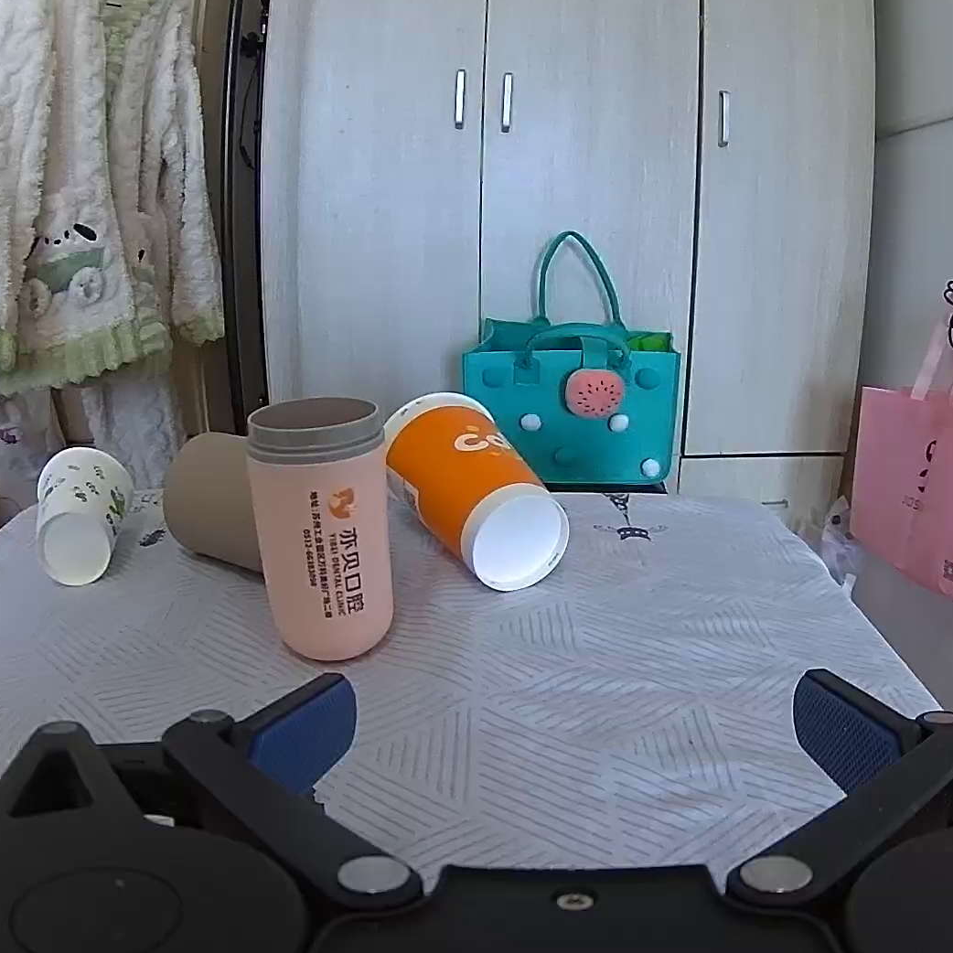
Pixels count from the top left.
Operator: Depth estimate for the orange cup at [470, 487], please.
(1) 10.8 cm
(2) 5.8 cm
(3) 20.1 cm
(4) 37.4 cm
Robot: (4)
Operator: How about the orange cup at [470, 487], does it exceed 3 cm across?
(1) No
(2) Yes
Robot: (2)
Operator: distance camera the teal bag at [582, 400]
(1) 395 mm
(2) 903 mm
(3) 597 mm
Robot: (2)
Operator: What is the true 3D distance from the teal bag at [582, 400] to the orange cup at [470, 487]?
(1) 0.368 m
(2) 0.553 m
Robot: (2)
